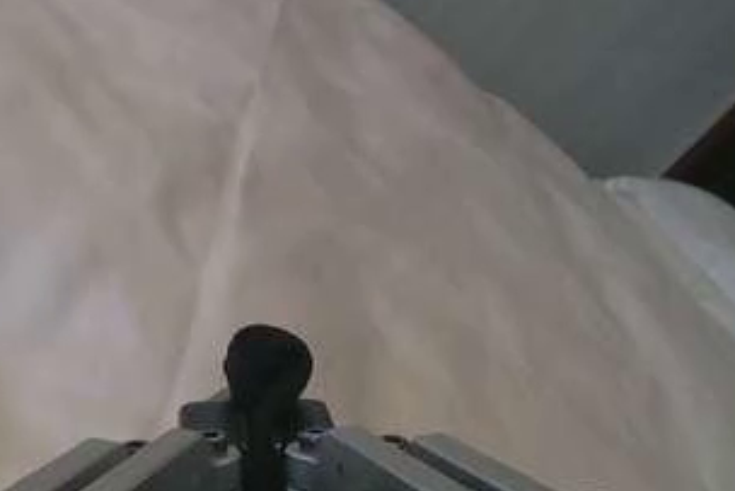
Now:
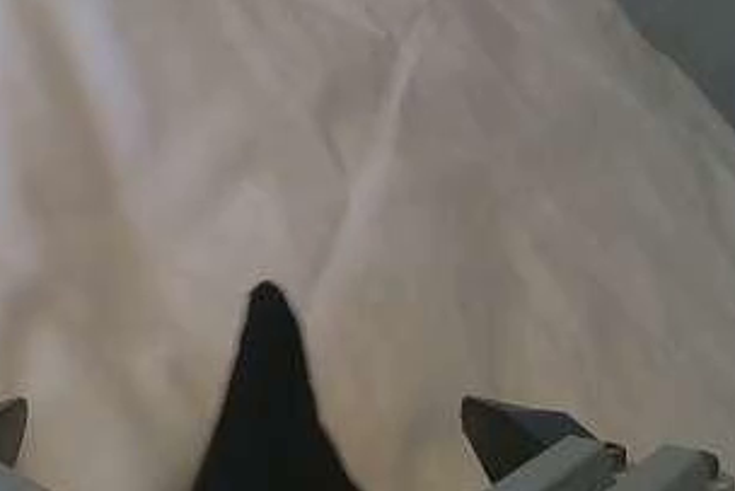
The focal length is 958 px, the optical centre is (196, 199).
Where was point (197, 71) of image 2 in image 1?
[31, 183]
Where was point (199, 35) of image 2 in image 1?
[30, 146]
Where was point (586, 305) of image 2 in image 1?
[448, 351]
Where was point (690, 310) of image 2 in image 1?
[548, 338]
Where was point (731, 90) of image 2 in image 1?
[567, 119]
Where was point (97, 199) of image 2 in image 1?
out of view
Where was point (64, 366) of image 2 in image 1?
out of view
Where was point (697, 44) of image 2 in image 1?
[529, 81]
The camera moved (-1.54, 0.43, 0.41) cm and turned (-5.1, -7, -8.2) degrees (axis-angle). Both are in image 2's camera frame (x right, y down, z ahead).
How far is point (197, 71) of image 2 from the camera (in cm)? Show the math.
In image 1: (31, 183)
Lens distortion: small
With the camera's turn undone = (31, 183) rotated by (5.1, 7, 8.2) degrees = (159, 83)
Parallax in x = 159 - 197 = -38 px
Pixels from centre = 159 - 196 = -37 px
Depth = (focal length * move right - pixels from centre * move ahead) / parallax = (958 * (-1.54) - (-37) * 0.41) / (-38) = (-1475.32 - (-15.17)) / (-38) = -1460.15 / (-38) = 38.4 cm
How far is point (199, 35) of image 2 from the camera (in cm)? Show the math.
In image 1: (30, 146)
Lens distortion: small
With the camera's turn undone = (30, 146) rotated by (5.1, 7, 8.2) degrees = (163, 46)
Parallax in x = 163 - 199 = -36 px
Pixels from centre = 163 - 196 = -33 px
Depth = (focal length * move right - pixels from centre * move ahead) / parallax = (958 * (-1.54) - (-33) * 0.41) / (-36) = (-1475.32 - (-13.53)) / (-36) = -1461.79 / (-36) = 40.6 cm
